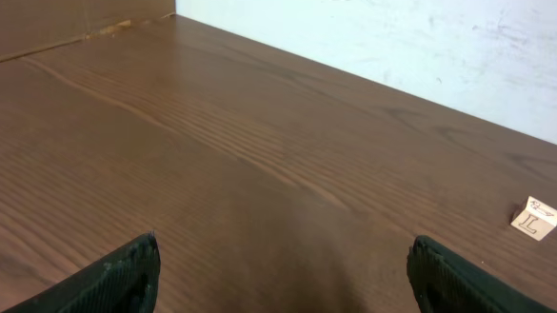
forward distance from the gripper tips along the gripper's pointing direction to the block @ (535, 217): 0.188m
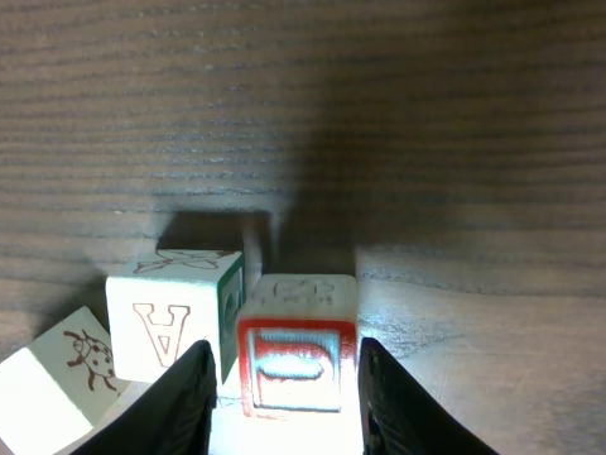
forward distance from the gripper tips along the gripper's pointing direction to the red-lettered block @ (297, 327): 0.008m
